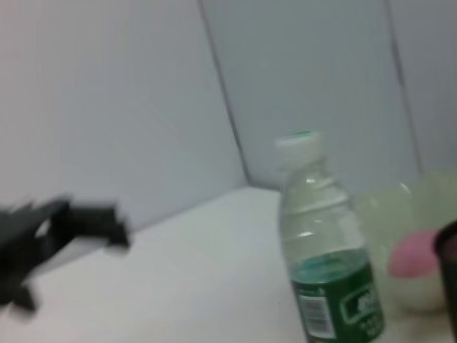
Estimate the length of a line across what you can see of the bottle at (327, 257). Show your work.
Physical size ≈ 5.6 cm
Edges: (287, 267), (366, 248)
Apparent size = √((366 - 287)² + (267 - 248)²) = 81 px
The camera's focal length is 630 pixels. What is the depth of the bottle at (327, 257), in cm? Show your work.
Distance from the camera = focal length · physical size / apparent size = 630 · 5.6 / 81 = 43.6 cm
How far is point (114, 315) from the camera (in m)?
0.66
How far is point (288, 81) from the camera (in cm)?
84.0
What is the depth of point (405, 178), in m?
0.72
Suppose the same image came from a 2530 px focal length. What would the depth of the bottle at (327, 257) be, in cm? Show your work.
Distance from the camera = focal length · physical size / apparent size = 2530 · 5.6 / 81 = 174.9 cm
